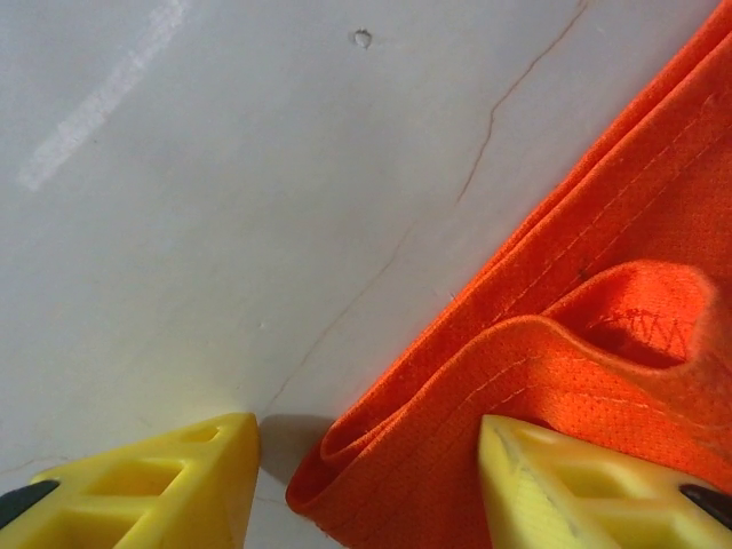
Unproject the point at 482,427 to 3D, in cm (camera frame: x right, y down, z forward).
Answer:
(2.4, 3.0, 8.9)

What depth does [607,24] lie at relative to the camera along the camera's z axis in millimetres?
77

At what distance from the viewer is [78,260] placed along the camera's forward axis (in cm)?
8.0

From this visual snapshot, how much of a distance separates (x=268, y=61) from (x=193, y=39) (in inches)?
0.48

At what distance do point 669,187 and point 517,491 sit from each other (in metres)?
0.062

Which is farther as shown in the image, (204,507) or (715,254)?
(715,254)

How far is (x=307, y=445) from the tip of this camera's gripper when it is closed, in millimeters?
14

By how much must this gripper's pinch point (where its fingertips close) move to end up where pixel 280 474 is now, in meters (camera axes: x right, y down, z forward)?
(-0.019, 0.009, 0.002)

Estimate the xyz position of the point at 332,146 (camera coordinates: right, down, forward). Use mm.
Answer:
(-6, -22, 79)

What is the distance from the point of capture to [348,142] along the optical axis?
0.259ft

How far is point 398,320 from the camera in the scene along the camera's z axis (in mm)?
89

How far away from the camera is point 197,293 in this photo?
8.4 cm

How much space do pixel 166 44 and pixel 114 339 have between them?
53 millimetres

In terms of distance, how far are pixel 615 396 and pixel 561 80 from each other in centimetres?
5.6

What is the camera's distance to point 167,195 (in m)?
0.079

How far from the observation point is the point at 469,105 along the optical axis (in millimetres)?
79

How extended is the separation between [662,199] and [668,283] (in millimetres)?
19

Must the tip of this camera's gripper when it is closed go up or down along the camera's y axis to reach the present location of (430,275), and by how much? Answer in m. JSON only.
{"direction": "up", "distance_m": 0.034}

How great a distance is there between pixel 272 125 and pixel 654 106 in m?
0.068

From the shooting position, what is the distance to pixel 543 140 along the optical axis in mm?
82

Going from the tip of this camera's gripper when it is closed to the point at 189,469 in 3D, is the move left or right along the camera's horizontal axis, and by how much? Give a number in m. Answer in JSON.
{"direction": "left", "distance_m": 0.028}

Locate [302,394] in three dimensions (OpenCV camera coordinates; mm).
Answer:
(-12, 24, 92)

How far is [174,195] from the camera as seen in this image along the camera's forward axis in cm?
7.9
